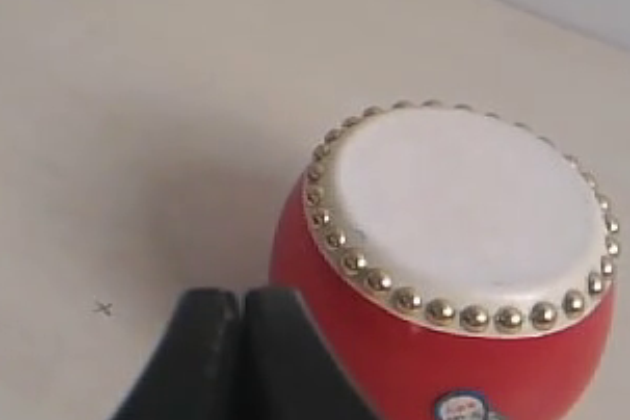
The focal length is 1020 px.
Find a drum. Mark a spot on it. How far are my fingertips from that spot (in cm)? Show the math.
Where the fingertips would meet: pixel (245, 367), depth ≈ 12.0 cm
Drum: pixel (445, 244), depth ≈ 37.5 cm
Forward = object depth - fingertip depth = 37.5 - 12.0 = 25.5 cm
Right of the fingertips ≈ 7.7 cm
Down from the fingertips ≈ 2.7 cm
Total distance = sqrt(forward^2 + right^2 + down^2) = sqrt(25.5^2 + 7.7^2 + 2.7^2) = 26.8 cm
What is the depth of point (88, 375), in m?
0.44
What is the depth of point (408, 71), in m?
0.64
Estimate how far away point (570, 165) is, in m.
0.42
